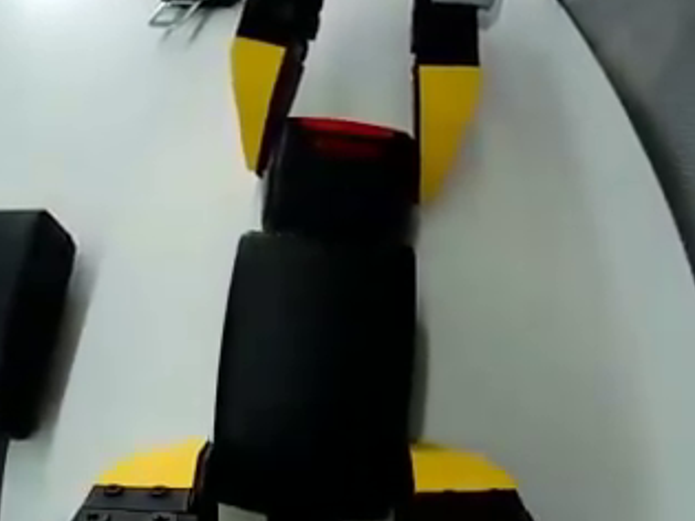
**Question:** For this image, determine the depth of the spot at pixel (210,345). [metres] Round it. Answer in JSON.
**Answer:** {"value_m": 0.14}

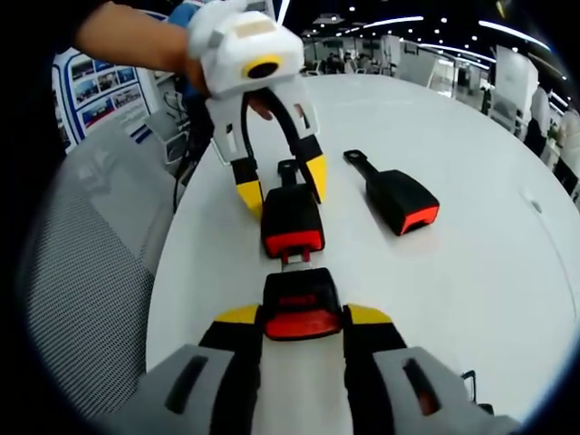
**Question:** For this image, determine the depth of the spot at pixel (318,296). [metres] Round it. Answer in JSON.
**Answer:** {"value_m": 0.11}

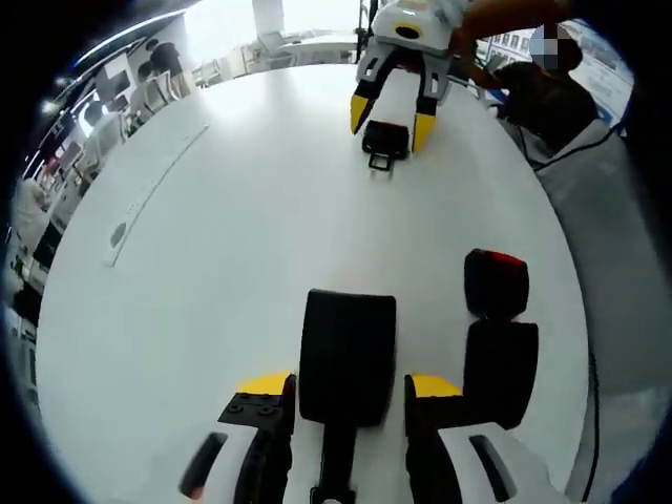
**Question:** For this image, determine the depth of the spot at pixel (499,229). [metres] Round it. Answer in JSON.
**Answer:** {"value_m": 0.18}

